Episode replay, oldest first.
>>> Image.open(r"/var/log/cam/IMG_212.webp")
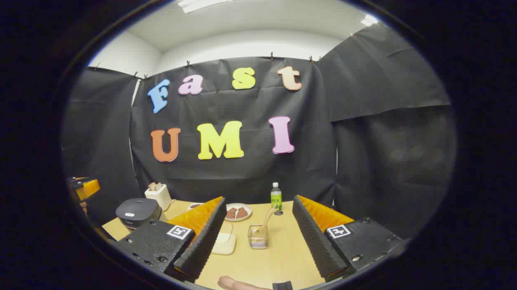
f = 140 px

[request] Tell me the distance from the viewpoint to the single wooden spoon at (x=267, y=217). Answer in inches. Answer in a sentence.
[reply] Its depth is about 18.9 inches.
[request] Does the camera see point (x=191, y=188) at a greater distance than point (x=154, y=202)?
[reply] yes
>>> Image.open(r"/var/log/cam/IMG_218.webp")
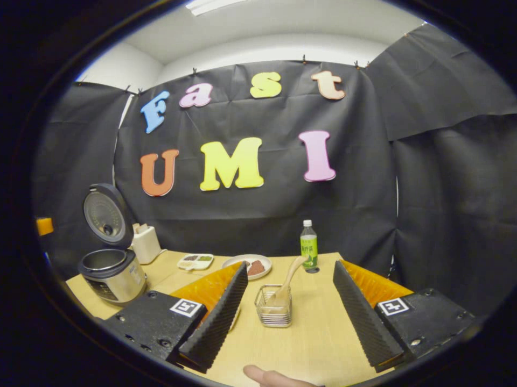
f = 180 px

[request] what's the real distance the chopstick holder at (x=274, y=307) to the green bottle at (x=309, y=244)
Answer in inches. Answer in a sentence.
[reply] They're about 13.2 inches apart.
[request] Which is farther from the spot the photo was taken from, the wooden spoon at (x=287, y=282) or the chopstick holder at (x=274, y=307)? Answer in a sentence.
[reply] The wooden spoon is the farther one.
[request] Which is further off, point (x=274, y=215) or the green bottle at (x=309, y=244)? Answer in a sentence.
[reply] Point (x=274, y=215) is more distant.
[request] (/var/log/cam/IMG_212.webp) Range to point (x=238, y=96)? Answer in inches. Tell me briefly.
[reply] Roughly 40.6 inches.
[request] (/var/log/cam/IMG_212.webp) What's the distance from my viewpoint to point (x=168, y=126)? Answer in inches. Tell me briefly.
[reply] Close to 37.6 inches.
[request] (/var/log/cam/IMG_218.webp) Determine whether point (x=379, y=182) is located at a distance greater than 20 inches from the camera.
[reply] yes
